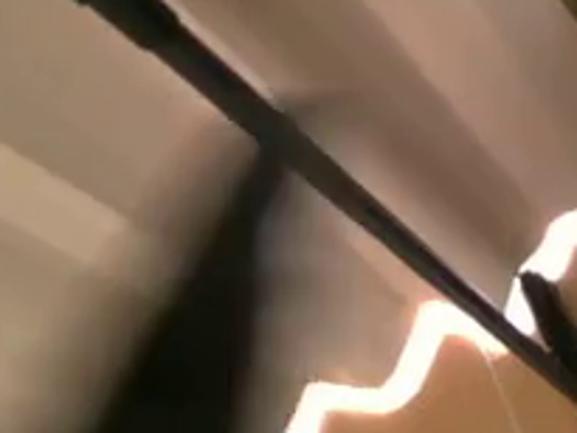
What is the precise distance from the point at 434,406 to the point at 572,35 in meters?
0.58

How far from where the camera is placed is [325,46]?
2.556 ft

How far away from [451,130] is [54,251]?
407mm

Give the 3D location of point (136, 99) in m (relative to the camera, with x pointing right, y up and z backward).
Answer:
(-0.121, 0.099, -0.787)

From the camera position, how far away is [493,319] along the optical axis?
806mm

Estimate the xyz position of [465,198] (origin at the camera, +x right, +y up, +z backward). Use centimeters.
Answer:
(19.6, 2.1, -99.4)

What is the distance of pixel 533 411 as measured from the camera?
1.11 meters

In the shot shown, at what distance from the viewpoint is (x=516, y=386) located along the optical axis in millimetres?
1135

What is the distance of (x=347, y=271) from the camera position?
106.8cm

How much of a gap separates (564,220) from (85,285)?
0.57 m

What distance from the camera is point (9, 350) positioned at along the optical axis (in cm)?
103.0

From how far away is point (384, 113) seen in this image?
2.812ft

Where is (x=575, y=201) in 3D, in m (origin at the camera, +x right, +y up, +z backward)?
(0.354, 0.020, -1.096)

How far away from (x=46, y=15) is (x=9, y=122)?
0.08 metres

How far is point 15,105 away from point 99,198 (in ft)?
0.37

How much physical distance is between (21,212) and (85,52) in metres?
0.18

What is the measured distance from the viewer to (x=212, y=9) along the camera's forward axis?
2.254ft

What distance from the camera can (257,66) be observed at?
2.418ft
